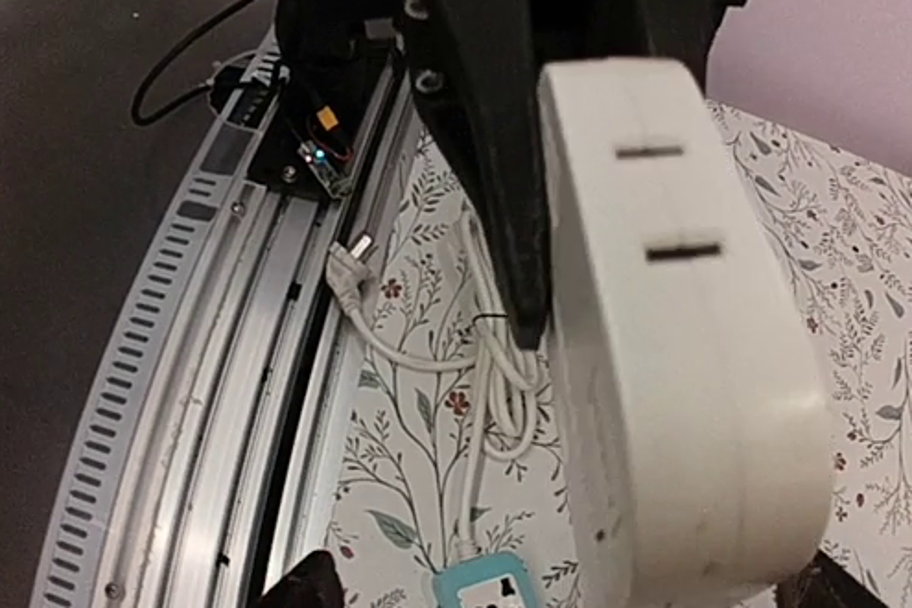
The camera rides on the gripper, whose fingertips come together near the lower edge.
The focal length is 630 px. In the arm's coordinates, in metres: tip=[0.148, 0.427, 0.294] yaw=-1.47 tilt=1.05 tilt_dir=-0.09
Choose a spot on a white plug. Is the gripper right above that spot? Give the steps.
White plug: at (682, 356)
Where the gripper would land: (559, 583)
Error right in the picture: about -0.011 m (measured parallel to the ground, though from here the point appears right of the landing spot)
Error up in the picture: about 0.011 m
Picture right, in the arm's axes = (cos(yaw), sin(yaw)) = (cos(-1.47), sin(-1.47)) = (0.101, -0.995)
Picture up, in the arm's axes = (-sin(yaw), cos(yaw)) = (0.995, 0.101)
Move = error right * picture right + error up * picture up = -0.011 * (0.101, -0.995) + 0.011 * (0.995, 0.101) = (0.010, 0.012) m
Goal = tip + move = (0.148, 0.427) + (0.010, 0.012) = (0.158, 0.439) m
Distance to move = sqrt(0.010^2 + 0.012^2) = 0.016 m
Lined up (within 0.02 m)? 0.016 < 0.02, so yes
